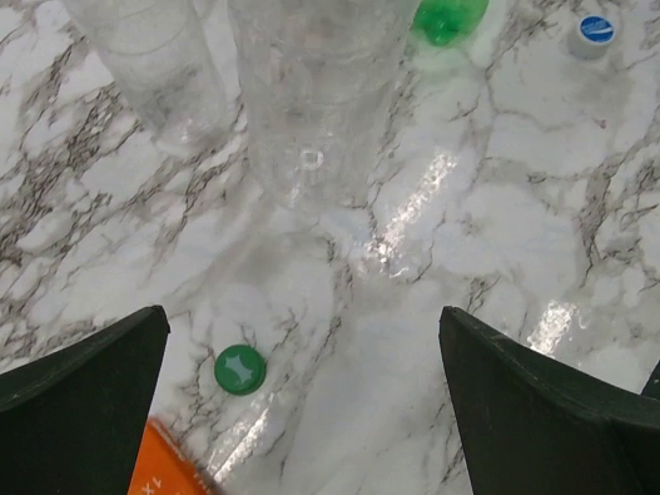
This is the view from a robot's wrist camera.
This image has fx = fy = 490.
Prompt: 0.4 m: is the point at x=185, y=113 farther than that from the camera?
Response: no

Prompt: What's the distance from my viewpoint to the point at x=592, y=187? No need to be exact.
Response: 0.34 m

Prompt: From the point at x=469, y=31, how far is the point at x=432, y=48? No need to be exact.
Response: 0.03 m

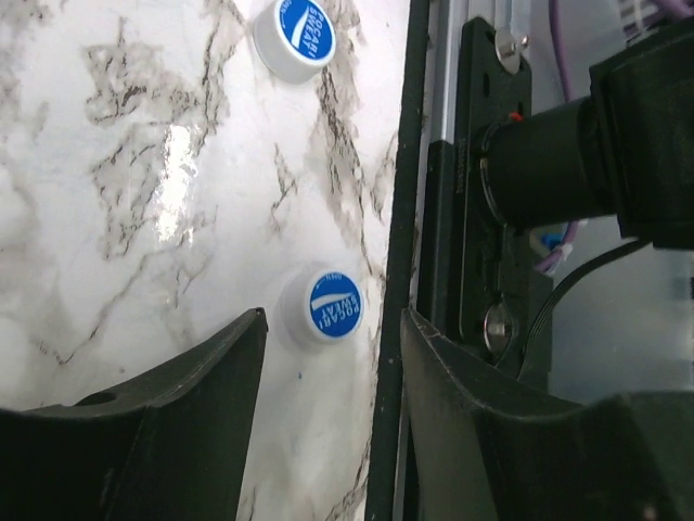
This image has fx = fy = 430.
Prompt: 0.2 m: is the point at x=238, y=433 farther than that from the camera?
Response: no

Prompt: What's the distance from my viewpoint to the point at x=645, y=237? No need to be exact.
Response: 0.18 m

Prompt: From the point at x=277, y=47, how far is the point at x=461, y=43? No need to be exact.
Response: 0.15 m

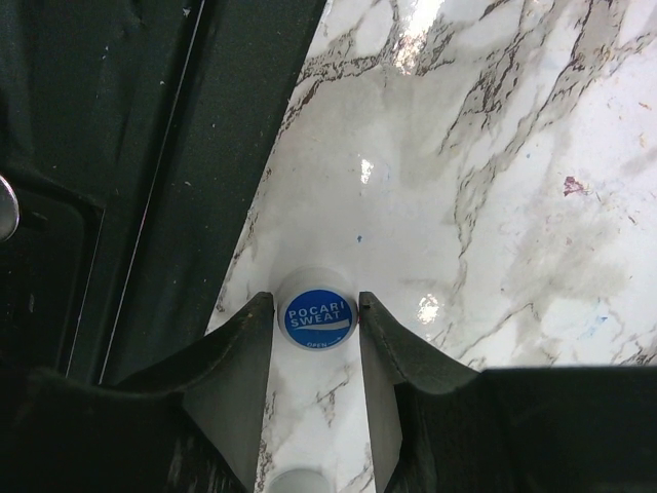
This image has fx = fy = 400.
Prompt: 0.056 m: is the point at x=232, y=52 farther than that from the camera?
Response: yes

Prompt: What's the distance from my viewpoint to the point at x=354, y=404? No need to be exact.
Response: 0.18 m

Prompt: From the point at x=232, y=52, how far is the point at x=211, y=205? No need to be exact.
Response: 0.05 m

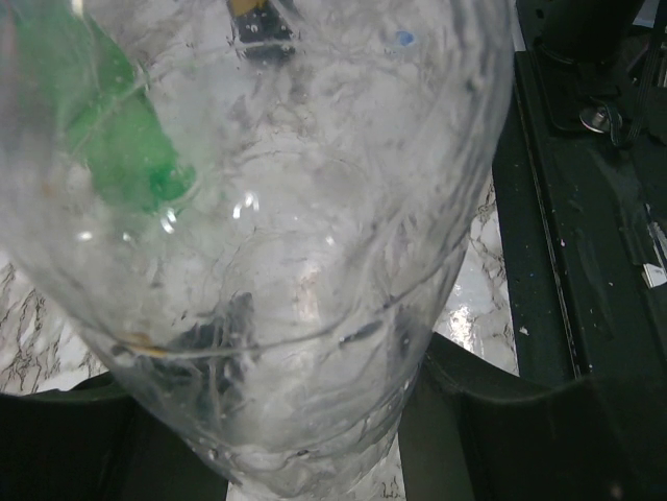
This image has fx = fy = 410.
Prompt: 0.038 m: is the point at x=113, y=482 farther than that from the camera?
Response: yes

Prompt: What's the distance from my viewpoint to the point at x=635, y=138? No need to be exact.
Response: 0.30 m

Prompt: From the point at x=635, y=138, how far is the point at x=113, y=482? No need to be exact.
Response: 0.37 m

